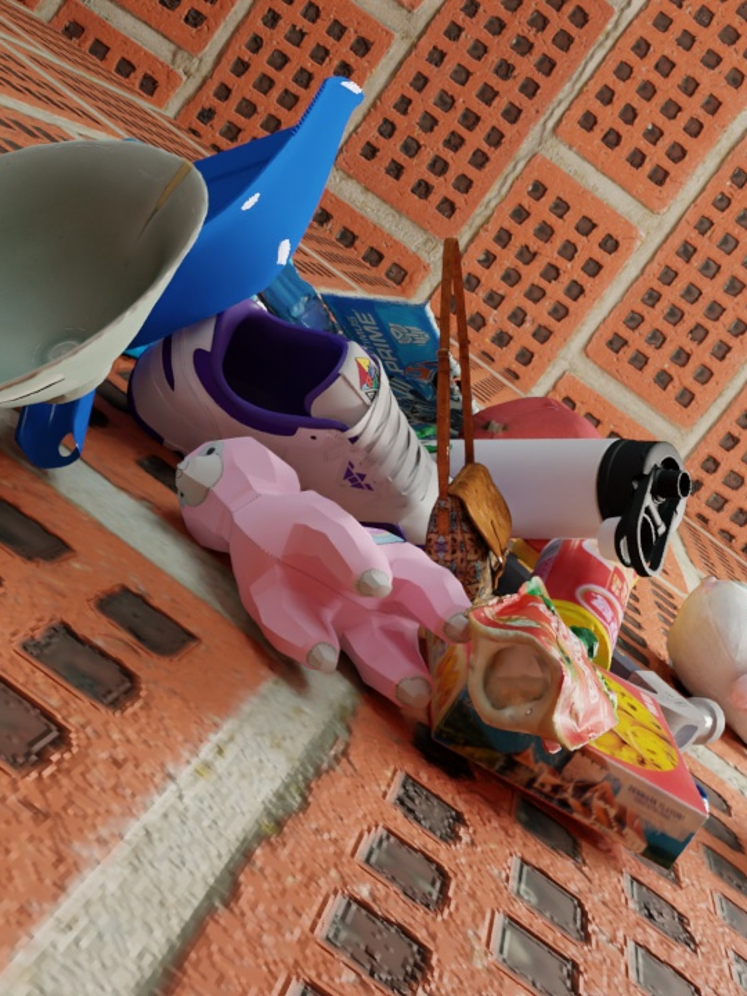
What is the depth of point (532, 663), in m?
0.60
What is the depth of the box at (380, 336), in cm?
100.2
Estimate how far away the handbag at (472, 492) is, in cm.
67.5
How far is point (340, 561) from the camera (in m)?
0.58
